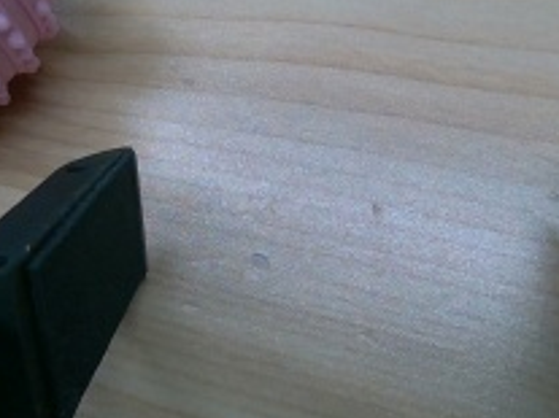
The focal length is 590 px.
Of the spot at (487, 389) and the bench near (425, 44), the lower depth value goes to the spot at (487, 389).
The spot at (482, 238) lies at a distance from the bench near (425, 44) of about 4.3 cm.
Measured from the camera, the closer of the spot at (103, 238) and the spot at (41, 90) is the spot at (103, 238).
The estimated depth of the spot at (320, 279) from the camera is 10.1 cm.
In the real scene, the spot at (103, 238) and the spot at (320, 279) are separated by 3.8 cm, point to point.
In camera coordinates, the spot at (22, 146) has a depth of 11.4 cm.
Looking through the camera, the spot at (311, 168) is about 10.9 cm away.
